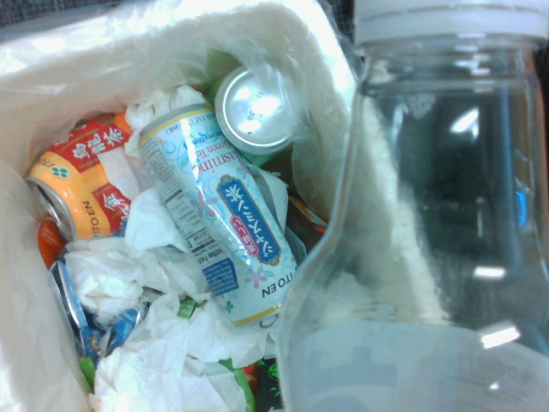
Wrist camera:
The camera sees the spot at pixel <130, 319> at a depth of 35 centimetres.
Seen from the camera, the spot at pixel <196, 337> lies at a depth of 35 centimetres.
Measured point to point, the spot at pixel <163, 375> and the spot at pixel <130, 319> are 4 centimetres apart.
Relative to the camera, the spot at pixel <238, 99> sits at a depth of 31 centimetres.
